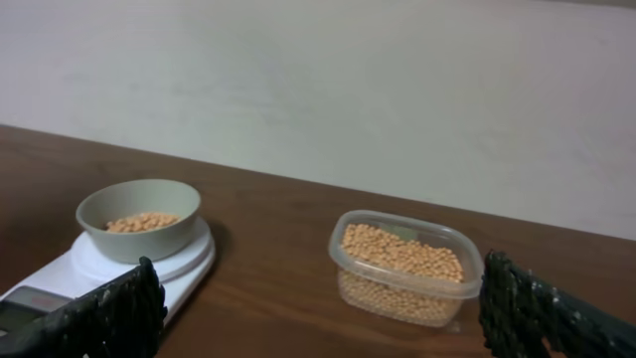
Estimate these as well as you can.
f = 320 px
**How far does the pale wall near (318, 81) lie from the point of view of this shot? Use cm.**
58.6

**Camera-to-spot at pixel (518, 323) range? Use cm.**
7.2

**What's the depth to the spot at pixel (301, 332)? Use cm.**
32.2

